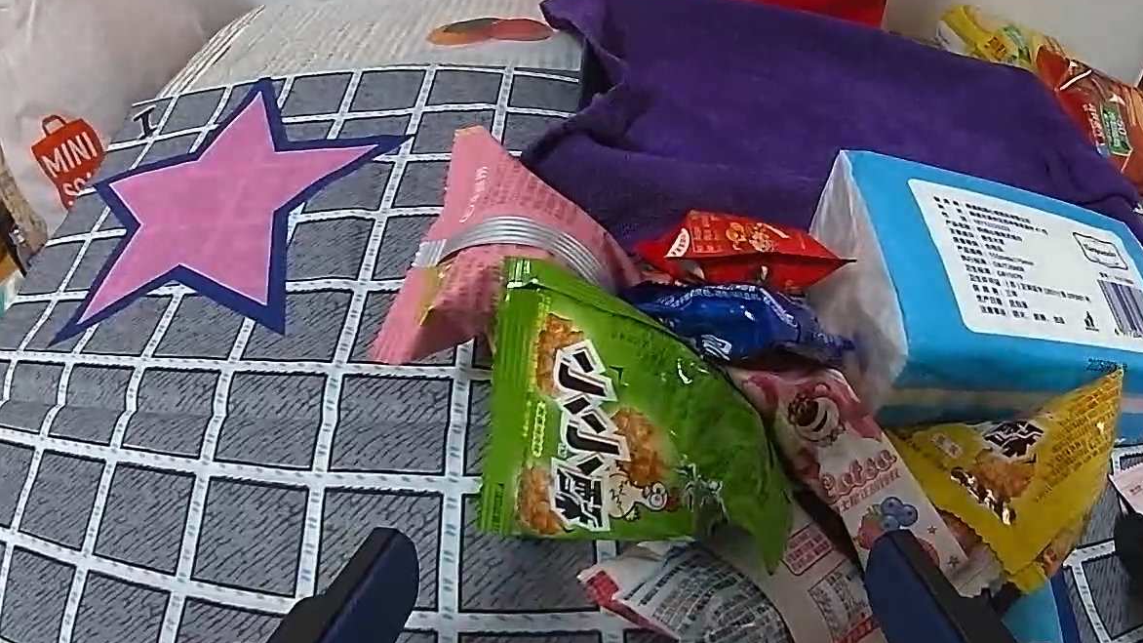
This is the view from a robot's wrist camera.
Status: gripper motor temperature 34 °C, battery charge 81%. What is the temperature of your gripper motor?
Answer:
My gripper motor is at 34 °C.
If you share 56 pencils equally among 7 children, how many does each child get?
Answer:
Each child gets 8 pencils.
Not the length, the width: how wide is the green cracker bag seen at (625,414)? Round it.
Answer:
7 cm
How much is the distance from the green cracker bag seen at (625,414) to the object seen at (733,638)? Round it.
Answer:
6 cm
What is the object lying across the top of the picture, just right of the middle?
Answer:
It is a purple cloth.
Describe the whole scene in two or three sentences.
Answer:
Several small packets in green, pink, red, blue and yellow are heaped on a grey checked cloth, with two dark gripper fingers reaching in from the bottom edge. A blue package with a white printed label sits to the right, and a purple cloth lies behind the pile. A pink star with a dark blue border is on the left.
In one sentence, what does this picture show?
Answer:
It shows a pile of colourful snack packets on a grey and white checked cloth, beside a blue and white package and a purple cloth.
